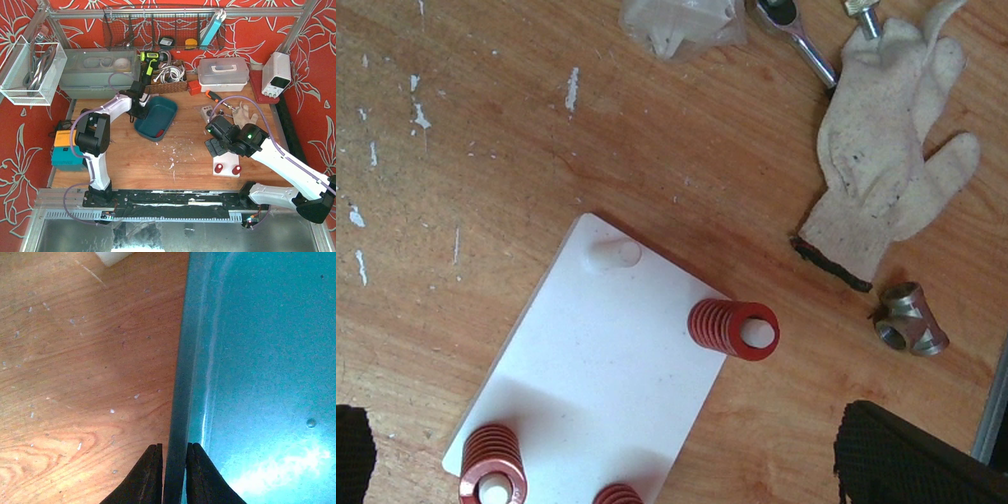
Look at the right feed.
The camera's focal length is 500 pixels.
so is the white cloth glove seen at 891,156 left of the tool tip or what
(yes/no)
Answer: no
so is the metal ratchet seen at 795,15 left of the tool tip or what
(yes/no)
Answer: no
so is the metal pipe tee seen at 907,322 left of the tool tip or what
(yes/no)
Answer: no
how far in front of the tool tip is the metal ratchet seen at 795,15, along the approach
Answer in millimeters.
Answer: 293 millimeters from the fingertips.
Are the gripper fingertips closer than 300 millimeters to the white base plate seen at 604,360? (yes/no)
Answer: yes
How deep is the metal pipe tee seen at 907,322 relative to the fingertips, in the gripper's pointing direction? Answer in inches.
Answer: 8 inches or so.
